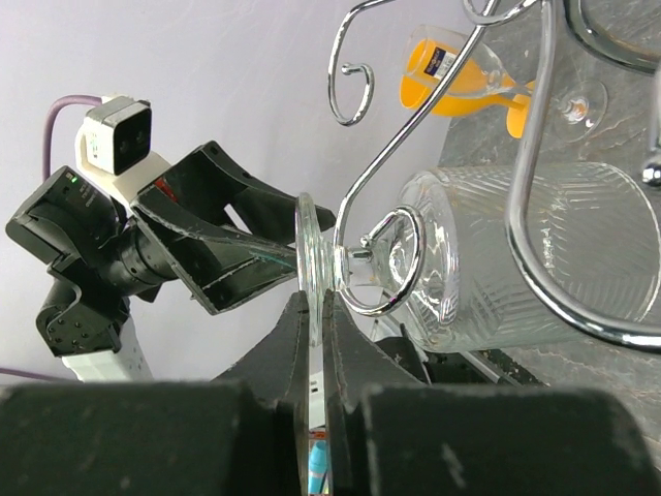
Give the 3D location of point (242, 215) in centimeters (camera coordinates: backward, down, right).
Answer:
(-36.0, -2.6, -7.1)

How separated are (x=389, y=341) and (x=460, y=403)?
21.55 inches

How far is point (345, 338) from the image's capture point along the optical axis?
101 mm

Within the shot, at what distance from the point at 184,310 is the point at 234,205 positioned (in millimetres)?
489

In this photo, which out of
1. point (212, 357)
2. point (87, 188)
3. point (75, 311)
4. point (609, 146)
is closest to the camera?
point (87, 188)

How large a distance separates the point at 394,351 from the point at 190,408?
1.775ft

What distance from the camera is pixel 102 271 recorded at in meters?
0.368

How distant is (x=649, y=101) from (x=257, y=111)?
1.752ft

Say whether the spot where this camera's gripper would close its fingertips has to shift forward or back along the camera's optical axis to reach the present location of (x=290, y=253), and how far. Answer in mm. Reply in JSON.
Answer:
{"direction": "forward", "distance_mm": 139}

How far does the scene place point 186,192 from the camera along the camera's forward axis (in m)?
0.335

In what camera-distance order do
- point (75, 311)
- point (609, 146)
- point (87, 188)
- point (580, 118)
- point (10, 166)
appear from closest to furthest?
point (87, 188)
point (75, 311)
point (609, 146)
point (580, 118)
point (10, 166)

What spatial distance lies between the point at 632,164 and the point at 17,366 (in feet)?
2.978

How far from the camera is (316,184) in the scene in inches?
31.25

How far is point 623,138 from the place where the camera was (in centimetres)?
44.4

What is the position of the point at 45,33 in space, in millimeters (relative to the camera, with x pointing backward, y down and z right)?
(-632, -310, -411)

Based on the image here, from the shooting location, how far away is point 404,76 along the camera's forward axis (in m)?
0.569

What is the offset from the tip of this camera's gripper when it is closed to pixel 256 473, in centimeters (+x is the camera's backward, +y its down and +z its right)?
(10.4, 0.5, -0.4)

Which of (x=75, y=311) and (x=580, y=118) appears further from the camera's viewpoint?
(x=580, y=118)

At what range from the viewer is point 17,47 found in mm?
626

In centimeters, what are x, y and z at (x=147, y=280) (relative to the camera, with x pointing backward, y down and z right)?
(-36.0, 2.7, -14.9)

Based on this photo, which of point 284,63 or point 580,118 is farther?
point 284,63

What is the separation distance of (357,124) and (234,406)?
79.1 centimetres

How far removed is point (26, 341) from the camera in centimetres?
72.1

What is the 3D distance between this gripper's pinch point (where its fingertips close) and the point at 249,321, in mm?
699

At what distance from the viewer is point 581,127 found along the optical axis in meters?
0.495

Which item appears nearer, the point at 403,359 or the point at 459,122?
the point at 403,359

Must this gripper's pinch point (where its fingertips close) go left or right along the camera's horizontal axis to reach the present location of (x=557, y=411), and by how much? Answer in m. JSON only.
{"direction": "right", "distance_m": 0.021}
